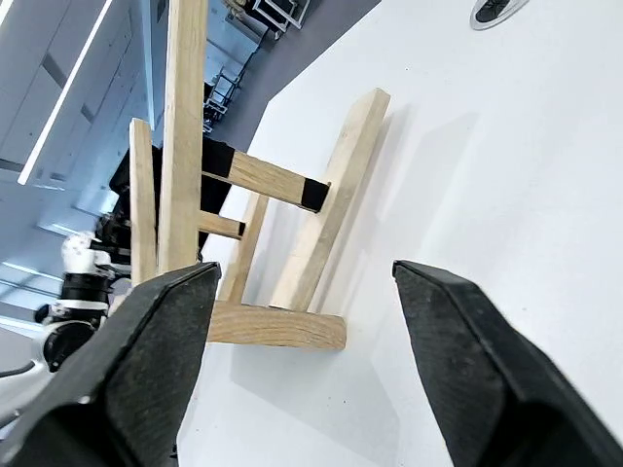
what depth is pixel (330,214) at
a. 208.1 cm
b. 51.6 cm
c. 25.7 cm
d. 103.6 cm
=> c
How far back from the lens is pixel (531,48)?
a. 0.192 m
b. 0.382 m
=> a
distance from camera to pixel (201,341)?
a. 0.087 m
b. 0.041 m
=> a
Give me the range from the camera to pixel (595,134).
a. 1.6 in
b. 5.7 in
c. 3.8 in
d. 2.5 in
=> b
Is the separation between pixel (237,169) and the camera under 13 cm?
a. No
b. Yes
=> a
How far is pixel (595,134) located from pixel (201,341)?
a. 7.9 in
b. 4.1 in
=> a
